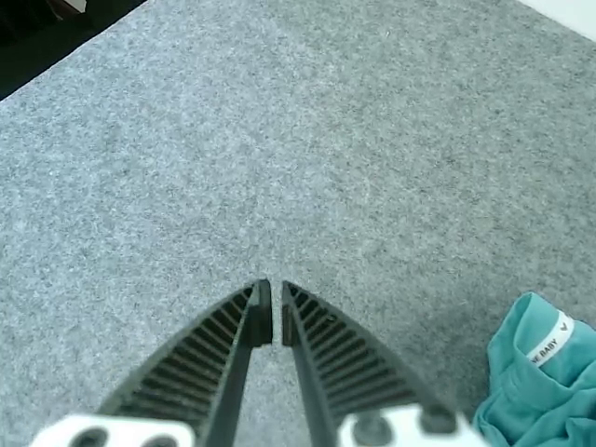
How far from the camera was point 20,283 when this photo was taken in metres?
0.29

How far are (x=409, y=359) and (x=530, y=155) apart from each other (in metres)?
0.19

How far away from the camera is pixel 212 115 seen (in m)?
0.35

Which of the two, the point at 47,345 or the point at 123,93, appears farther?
the point at 123,93

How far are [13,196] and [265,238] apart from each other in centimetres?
19.4

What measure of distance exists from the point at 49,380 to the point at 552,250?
0.35 metres

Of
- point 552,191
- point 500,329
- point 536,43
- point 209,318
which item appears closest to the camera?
point 209,318

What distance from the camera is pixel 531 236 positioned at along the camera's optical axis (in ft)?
1.00

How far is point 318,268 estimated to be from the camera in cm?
29.8

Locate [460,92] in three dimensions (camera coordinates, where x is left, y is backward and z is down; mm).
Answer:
(-138, -357, -111)

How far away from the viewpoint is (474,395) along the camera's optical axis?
266 mm

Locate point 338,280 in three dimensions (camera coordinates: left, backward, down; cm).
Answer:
(-2.9, -29.4, 4.0)

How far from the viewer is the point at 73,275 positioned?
0.969 feet

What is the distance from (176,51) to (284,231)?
0.20 metres

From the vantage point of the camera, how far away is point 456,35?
0.38 m

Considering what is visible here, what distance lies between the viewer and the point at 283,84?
361 mm

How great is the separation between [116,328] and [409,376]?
245mm

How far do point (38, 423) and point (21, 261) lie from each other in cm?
11.0

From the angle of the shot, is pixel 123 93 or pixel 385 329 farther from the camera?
pixel 123 93

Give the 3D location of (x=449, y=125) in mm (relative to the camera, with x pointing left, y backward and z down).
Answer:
(-124, -344, -81)

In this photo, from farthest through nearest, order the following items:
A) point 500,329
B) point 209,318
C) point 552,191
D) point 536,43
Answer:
point 536,43
point 552,191
point 500,329
point 209,318

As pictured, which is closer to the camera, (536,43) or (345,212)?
(345,212)

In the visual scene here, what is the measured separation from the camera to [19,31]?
1.05 m
